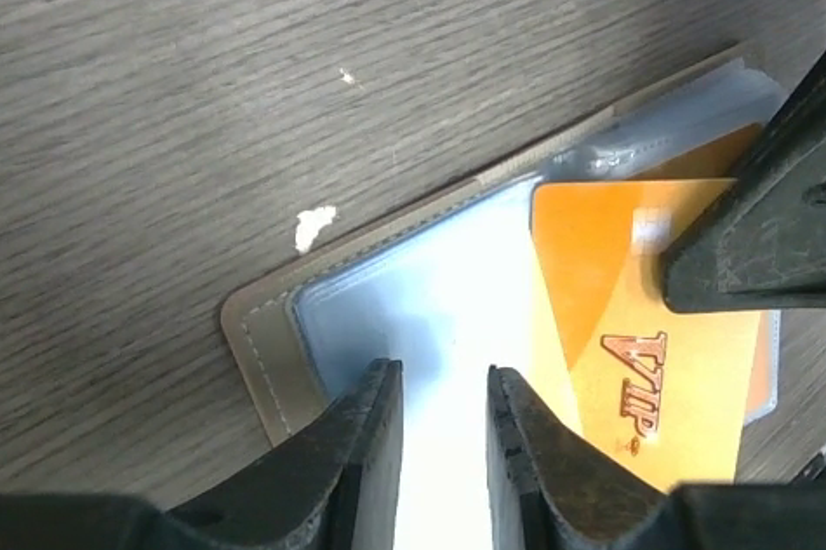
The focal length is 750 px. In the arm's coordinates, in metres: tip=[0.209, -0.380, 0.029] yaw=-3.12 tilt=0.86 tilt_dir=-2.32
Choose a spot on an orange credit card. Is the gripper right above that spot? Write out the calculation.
Orange credit card: pixel (663, 380)
Going straight down, the gripper lands at: (409, 363)
Offset right in the picture ≈ 0.057 m
Offset up in the picture ≈ -0.012 m
Picture right, in the arm's axes = (cos(yaw), sin(yaw)) = (cos(-3.12), sin(-3.12)) = (-1.000, -0.022)
Picture up, in the arm's axes = (-sin(yaw), cos(yaw)) = (0.022, -1.000)
Move = offset right × picture right + offset up × picture up = 0.057 × (-1.000, -0.022) + (-0.012) × (0.022, -1.000) = (-0.057, 0.011) m
Goal = tip + move = (0.209, -0.380) + (-0.057, 0.011) = (0.152, -0.369) m
Distance to move = √((-0.057)² + 0.011²) = 0.058 m
Lined up (within 0.02 m)? 0.058 ≥ 0.02, so no
